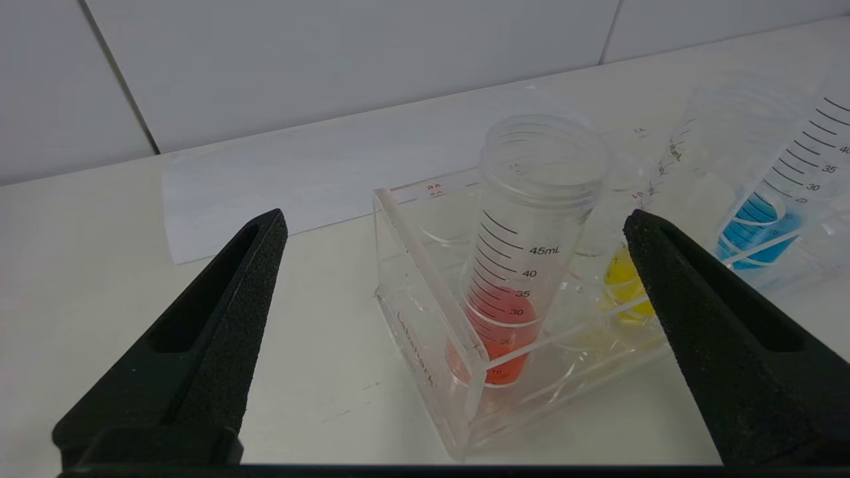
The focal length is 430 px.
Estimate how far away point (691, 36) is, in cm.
44.9
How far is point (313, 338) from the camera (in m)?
0.208
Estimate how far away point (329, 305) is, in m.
0.221
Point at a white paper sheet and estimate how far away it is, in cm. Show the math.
Position in the image: (308, 170)
Endpoints: (165, 211), (569, 106)
Size in the image = √((569 − 165)² + (211 − 106)²) = 417 px
Actual size ≈ 30.9 cm
Distance from the camera = focal length × actual size ÷ size in the image = 430 × 30.9 ÷ 417 = 31.9 cm
